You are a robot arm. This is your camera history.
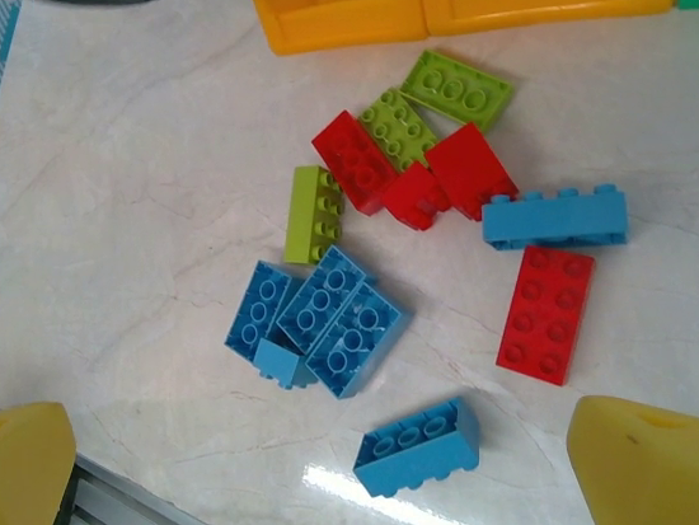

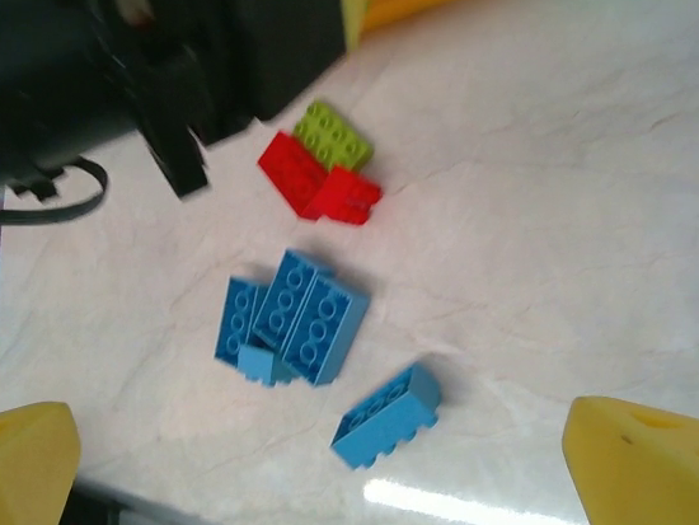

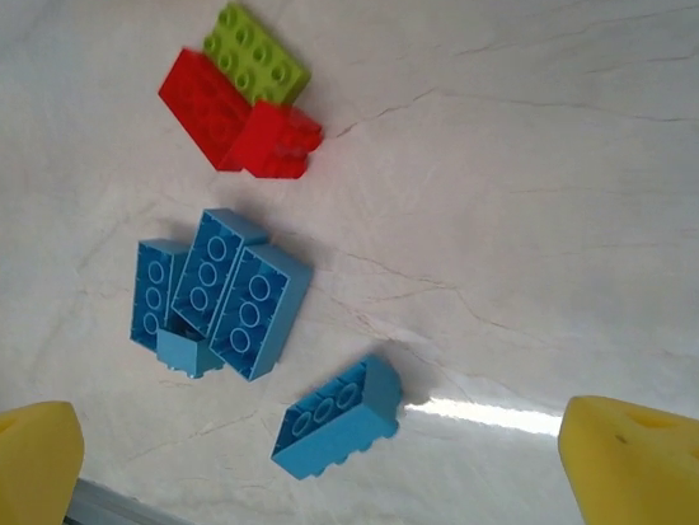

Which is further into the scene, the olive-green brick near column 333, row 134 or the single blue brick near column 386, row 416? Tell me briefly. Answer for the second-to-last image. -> Probably the olive-green brick.
